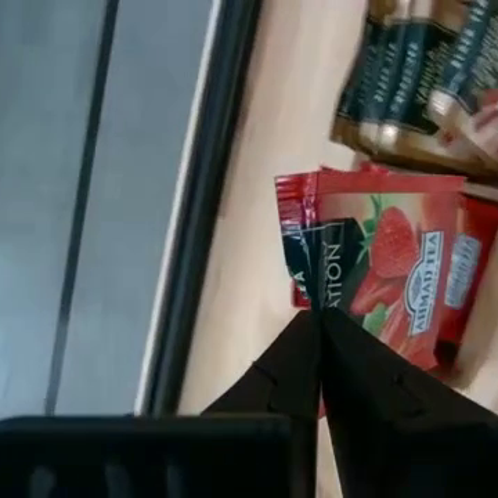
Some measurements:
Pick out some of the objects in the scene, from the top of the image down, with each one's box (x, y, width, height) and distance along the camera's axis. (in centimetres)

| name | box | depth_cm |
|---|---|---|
| dark green tea packet | [358, 0, 54, 154] | 18.5 |
| dark green tea packet | [378, 0, 102, 173] | 18.3 |
| dark green tea packet | [331, 14, 54, 134] | 19.1 |

